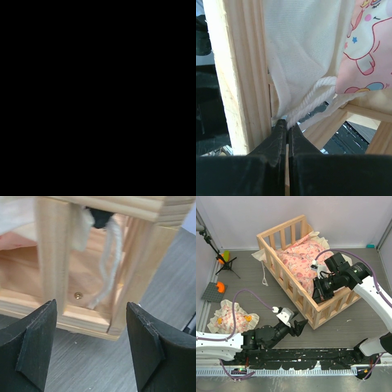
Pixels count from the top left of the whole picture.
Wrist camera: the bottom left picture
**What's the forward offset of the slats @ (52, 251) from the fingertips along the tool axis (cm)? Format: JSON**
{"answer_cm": 4.5}

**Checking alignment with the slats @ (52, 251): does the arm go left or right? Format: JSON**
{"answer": "left"}

